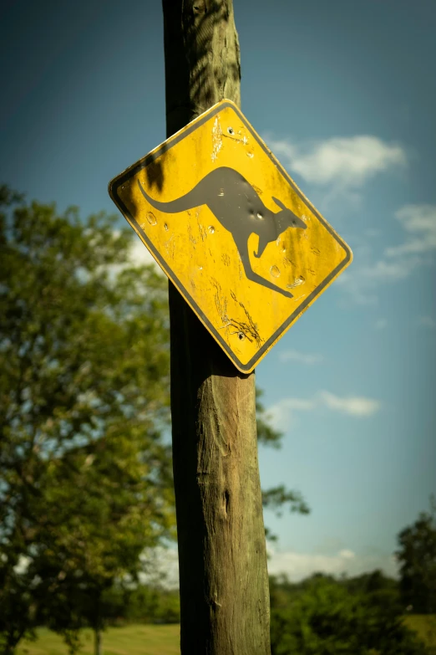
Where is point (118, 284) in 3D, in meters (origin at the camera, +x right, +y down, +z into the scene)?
(-3.00, -1.28, 15.59)

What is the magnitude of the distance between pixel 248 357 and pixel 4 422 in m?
12.9

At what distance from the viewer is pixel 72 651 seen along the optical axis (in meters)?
11.6

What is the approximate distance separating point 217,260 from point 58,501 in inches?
462

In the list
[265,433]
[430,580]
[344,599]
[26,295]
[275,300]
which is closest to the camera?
[275,300]

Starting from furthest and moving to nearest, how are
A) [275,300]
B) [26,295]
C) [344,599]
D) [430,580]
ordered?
[26,295] > [430,580] > [344,599] > [275,300]

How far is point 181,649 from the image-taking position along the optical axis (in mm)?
1750

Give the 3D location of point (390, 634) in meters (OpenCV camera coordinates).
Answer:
(2.57, 4.57, 7.73)

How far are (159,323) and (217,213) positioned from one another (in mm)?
13225

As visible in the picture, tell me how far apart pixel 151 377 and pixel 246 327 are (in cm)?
1279

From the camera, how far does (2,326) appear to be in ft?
46.1

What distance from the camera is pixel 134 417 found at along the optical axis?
14.7 meters

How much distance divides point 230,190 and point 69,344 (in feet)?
42.4

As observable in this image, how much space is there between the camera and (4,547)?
11688 millimetres

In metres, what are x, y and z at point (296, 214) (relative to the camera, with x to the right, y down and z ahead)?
(0.34, -0.49, 2.25)

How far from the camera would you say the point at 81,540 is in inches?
476

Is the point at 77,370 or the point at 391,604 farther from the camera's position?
the point at 77,370

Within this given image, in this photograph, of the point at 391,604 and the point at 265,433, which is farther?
the point at 265,433

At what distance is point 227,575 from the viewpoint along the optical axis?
171 cm

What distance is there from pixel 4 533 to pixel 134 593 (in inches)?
156

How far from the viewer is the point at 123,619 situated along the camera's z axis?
18.5m

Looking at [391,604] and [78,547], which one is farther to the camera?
[78,547]

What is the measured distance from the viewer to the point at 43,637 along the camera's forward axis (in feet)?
62.1
